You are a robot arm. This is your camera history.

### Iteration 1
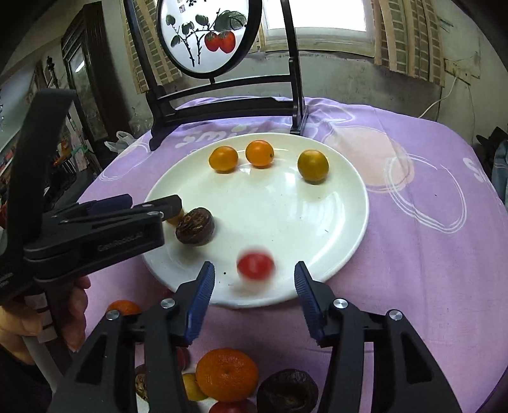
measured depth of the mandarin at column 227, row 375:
9.6 centimetres

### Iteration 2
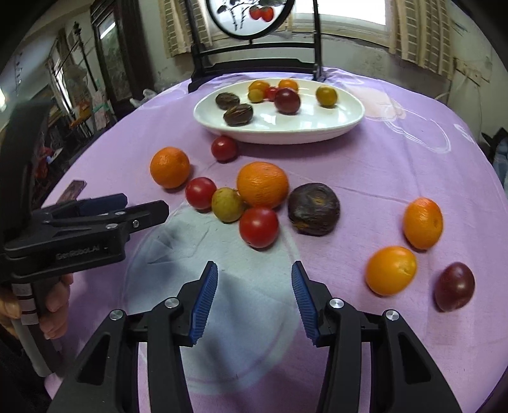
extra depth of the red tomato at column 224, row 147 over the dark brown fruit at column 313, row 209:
6.5 centimetres

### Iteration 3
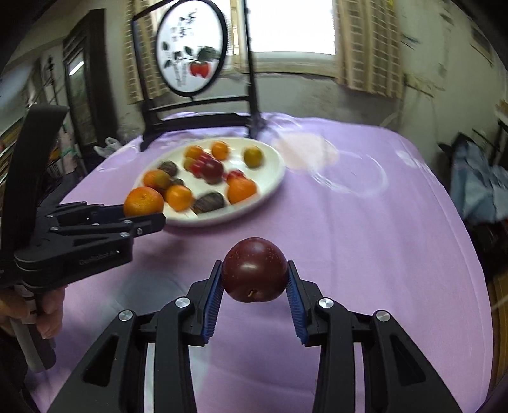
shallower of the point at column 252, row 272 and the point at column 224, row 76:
the point at column 252, row 272
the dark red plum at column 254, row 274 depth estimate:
9.9 centimetres
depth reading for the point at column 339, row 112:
88.8 centimetres
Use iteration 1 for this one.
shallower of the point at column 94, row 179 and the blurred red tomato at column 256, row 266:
the blurred red tomato at column 256, row 266
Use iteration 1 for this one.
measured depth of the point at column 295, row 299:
15.6 centimetres
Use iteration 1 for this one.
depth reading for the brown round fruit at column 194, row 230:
18.6 centimetres
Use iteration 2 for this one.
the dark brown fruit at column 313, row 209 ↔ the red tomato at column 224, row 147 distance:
12.3 centimetres
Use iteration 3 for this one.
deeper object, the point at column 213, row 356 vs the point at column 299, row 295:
the point at column 213, row 356
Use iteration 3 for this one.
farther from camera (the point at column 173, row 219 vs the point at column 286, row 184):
the point at column 286, row 184
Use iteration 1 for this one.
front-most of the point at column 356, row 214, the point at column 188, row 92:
the point at column 356, row 214
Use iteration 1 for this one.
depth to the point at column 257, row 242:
19.3 centimetres
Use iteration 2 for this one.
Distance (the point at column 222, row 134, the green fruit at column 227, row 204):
10.1 centimetres
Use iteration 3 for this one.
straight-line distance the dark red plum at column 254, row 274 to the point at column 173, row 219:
15.9 centimetres
